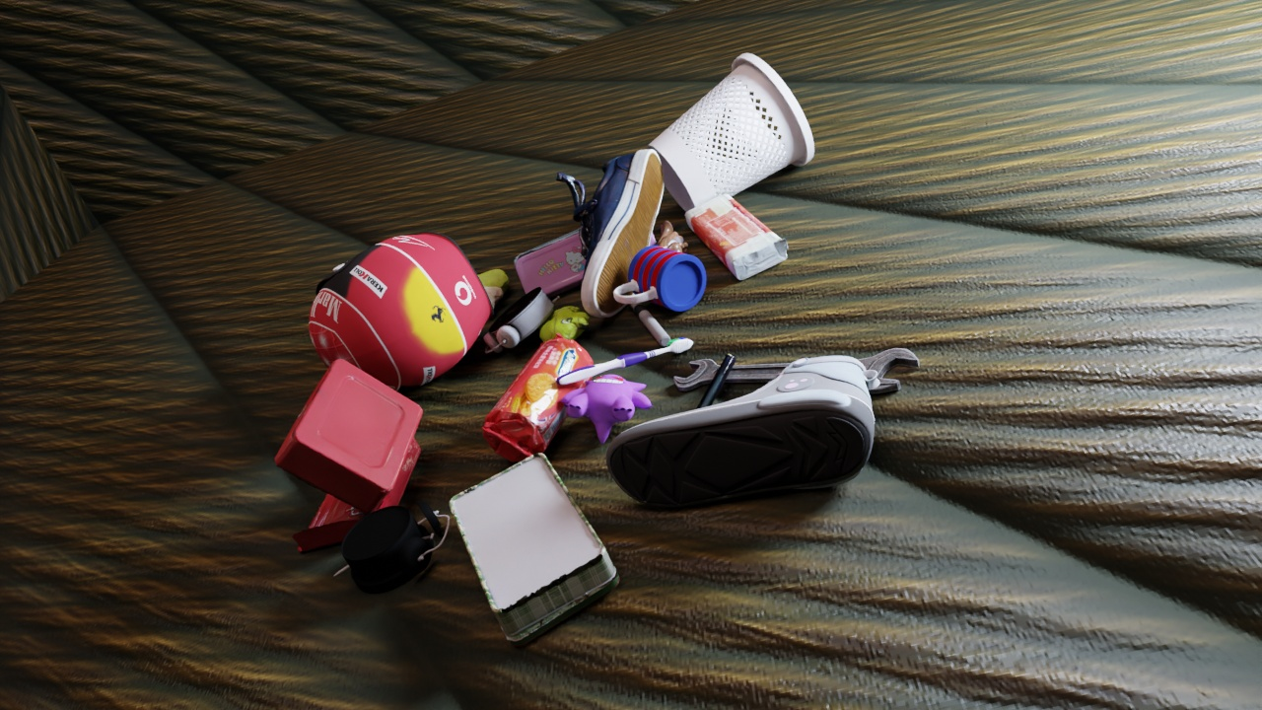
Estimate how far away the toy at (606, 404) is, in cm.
101.1
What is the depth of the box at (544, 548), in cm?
86.5
